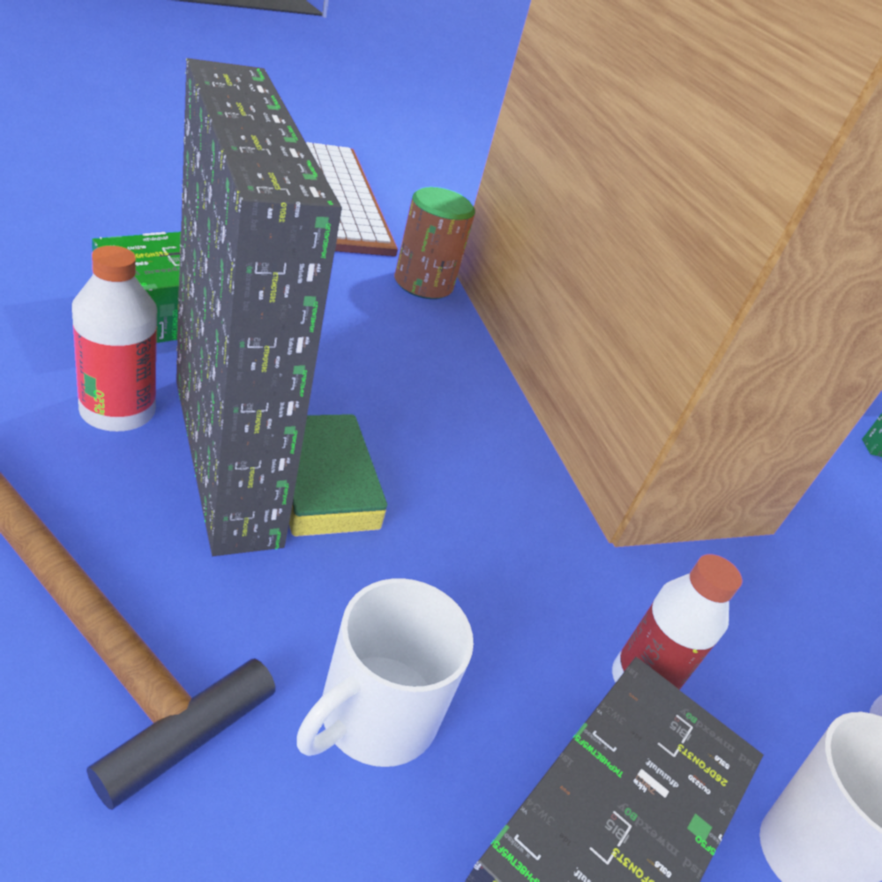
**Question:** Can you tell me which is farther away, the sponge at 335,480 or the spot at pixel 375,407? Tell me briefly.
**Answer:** Probably the spot at pixel 375,407.

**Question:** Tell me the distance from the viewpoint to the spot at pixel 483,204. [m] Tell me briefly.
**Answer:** About 0.920 metres from the camera.

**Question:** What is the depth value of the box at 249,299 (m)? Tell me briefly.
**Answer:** Looks like 0.445 metres.

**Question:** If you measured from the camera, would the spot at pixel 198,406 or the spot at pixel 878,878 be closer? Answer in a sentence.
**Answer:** The spot at pixel 878,878 is closest.

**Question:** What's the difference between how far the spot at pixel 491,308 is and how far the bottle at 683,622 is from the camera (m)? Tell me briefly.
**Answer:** Approximately 0.387 metres.

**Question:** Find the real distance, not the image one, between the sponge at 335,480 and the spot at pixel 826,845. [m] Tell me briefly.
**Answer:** Estimated: 0.406 metres.

